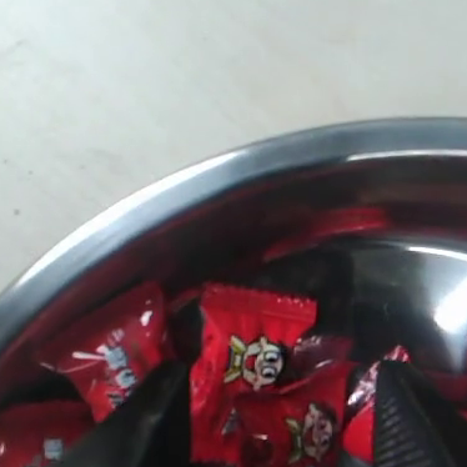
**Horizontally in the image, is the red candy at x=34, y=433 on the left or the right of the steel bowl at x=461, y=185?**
left

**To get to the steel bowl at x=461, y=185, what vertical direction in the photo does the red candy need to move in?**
up

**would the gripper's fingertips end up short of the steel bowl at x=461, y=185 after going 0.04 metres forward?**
no

